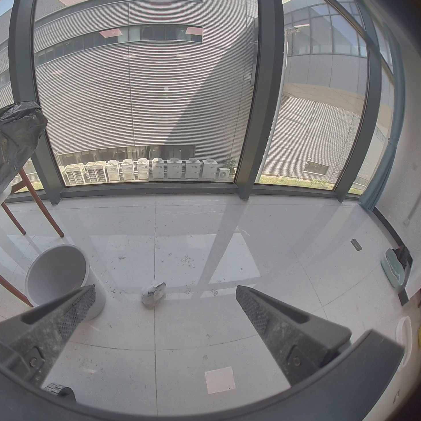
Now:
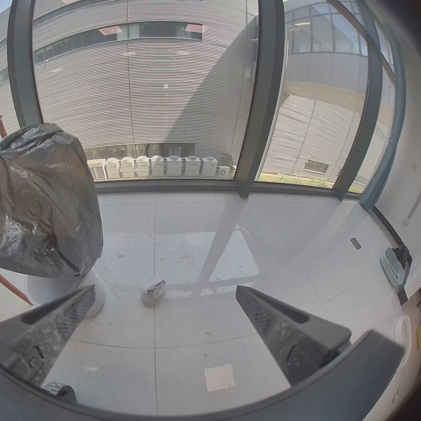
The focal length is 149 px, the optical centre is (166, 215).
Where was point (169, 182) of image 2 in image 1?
[169, 185]
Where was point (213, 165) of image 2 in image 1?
[213, 167]
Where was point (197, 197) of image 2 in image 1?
[198, 199]
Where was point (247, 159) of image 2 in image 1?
[247, 161]
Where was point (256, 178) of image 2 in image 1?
[256, 180]
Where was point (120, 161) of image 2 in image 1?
[120, 163]
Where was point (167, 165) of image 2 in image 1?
[168, 167]
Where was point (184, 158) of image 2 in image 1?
[184, 161]
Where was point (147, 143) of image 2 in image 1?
[147, 145]
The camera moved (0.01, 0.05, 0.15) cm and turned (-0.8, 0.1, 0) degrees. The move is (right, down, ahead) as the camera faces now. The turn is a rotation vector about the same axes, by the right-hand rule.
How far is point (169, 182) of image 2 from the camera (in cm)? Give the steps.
Match in image 1: (169, 185)
Lens distortion: small
With the camera's turn undone = (169, 185) rotated by (0.8, -0.1, 0) degrees = (169, 183)
Disparity in y = 183 - 182 = 1 px, too small to triangulate
Estimated depth ~ 107.3 cm
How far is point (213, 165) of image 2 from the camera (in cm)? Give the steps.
Match in image 1: (213, 167)
Lens distortion: small
With the camera's turn undone = (213, 167) rotated by (0.8, -0.1, 0) degrees = (213, 165)
Disparity in x = 213 - 213 = 0 px, too small to triangulate
Estimated depth ~ 103.5 cm
